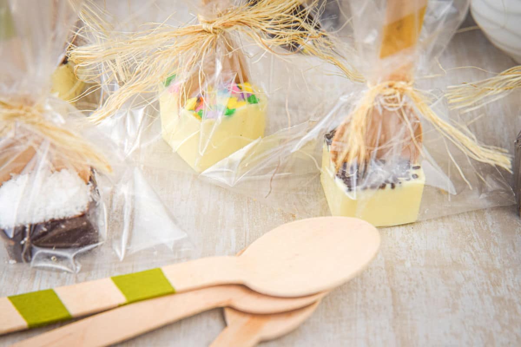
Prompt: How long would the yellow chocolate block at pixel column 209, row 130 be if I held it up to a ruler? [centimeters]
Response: I'd say 4.4 centimeters.

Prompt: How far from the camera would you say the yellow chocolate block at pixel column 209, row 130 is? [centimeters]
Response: About 32.3 centimeters from the camera.

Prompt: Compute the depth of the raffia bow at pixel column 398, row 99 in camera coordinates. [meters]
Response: Roughly 0.287 meters from the viewpoint.

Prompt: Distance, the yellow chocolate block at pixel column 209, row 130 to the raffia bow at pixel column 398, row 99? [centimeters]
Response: About 8.1 centimeters apart.

